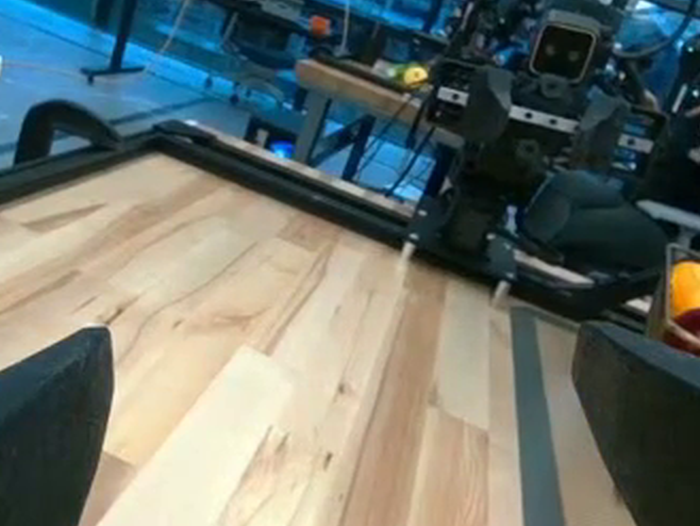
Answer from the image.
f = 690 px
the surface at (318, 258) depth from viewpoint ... 667 mm
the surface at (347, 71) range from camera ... 2179 mm
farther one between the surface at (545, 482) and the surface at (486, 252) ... the surface at (486, 252)
